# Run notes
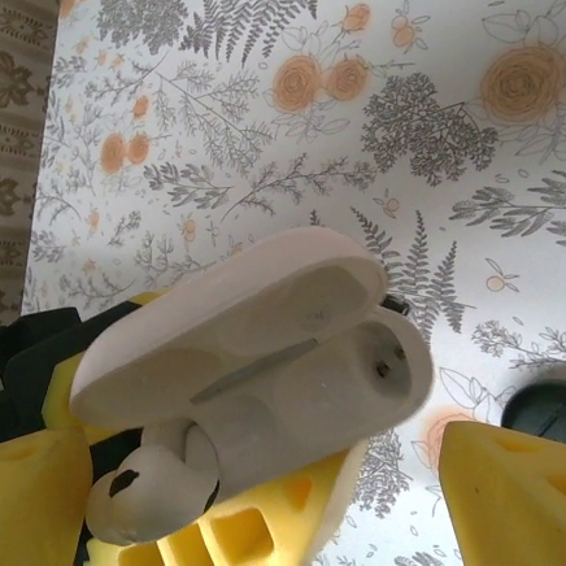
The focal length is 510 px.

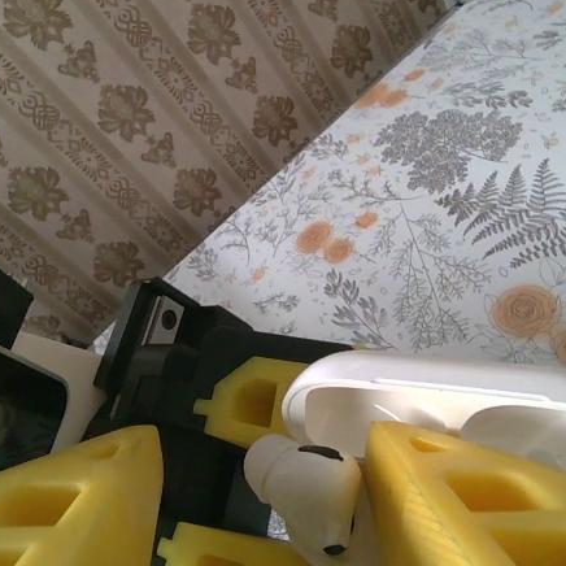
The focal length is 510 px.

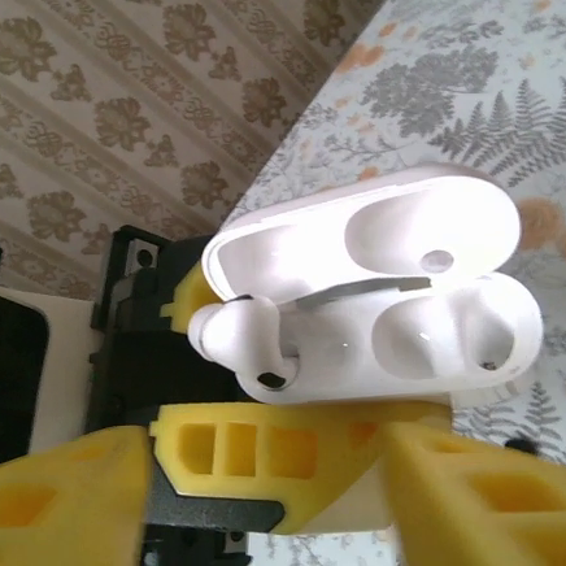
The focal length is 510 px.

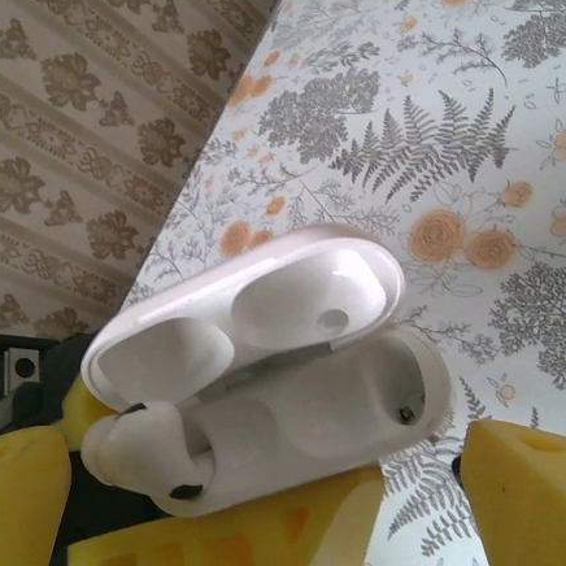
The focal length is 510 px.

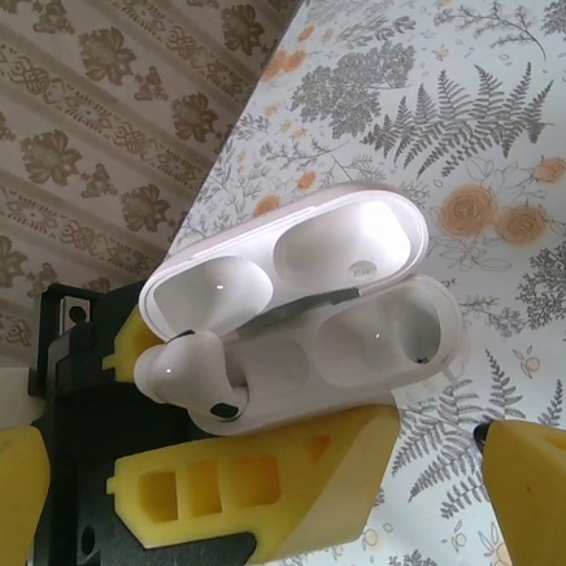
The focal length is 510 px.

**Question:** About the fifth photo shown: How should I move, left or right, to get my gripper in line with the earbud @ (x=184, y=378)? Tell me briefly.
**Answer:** Measured against the claw, the earbud @ (x=184, y=378) lies left.

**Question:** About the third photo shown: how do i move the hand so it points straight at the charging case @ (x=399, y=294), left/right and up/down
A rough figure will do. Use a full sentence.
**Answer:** Depth aside, aligning with the charging case @ (x=399, y=294) needs a move of 1 inch to the right and 1 inch up.

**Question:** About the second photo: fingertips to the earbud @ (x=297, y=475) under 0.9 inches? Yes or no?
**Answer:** Yes

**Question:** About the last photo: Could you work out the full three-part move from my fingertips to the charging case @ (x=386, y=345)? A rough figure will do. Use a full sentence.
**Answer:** Expressed in the hand's own frame, the displacement to the charging case @ (x=386, y=345) is 1 inch to the right, 1 inch up and 1 inch forward.

